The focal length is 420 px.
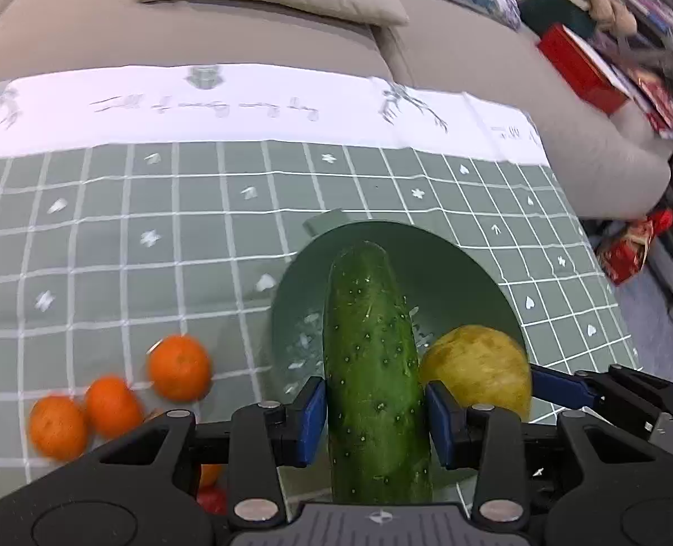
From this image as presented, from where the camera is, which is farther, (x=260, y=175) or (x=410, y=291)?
(x=260, y=175)

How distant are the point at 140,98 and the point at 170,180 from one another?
14.0cm

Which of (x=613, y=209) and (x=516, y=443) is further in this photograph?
(x=613, y=209)

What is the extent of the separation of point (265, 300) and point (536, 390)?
21.6 centimetres

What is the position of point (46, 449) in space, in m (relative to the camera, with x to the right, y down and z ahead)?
(-0.190, 0.108, 0.201)

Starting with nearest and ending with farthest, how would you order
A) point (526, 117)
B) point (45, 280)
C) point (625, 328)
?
point (45, 280)
point (625, 328)
point (526, 117)

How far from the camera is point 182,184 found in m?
0.369

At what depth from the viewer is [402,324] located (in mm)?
149

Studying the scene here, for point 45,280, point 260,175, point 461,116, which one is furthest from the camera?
point 461,116

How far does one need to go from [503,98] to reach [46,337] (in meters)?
0.768

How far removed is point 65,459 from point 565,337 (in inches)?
19.26

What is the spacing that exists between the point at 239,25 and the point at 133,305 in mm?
449

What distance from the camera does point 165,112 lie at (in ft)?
1.346

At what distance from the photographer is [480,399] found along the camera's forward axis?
174 millimetres

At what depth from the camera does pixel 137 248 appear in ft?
1.056

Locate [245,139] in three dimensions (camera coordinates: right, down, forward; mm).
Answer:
(-99, -142, 422)

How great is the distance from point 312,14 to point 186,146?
379 millimetres

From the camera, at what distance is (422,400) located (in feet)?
0.446

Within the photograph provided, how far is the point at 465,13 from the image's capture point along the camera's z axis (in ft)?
2.715

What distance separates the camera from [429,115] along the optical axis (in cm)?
55.5

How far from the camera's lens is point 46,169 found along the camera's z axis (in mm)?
329

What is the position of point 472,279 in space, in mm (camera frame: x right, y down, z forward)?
(110, 5, 328)

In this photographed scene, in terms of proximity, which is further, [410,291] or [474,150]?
[474,150]
